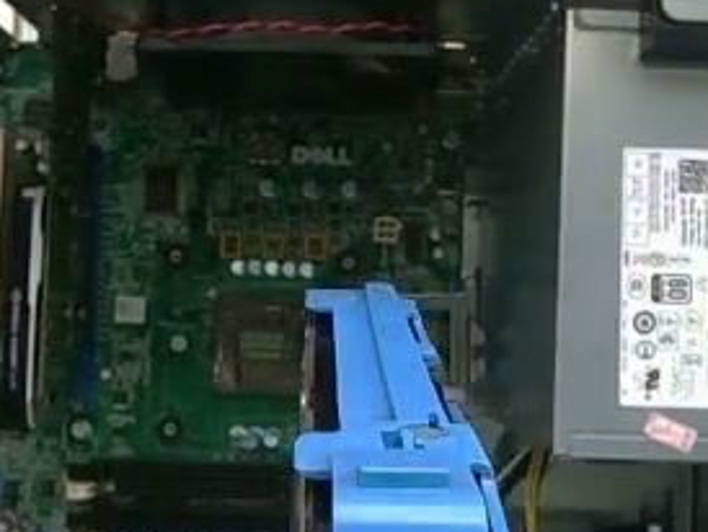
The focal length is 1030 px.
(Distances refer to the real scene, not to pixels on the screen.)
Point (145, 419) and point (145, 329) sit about 39mm from each other.
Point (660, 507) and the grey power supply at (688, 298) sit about 181mm from each other.
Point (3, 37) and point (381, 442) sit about 356mm from each other.
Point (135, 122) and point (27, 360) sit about 125mm from each other.
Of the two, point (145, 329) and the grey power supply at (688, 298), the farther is point (145, 329).
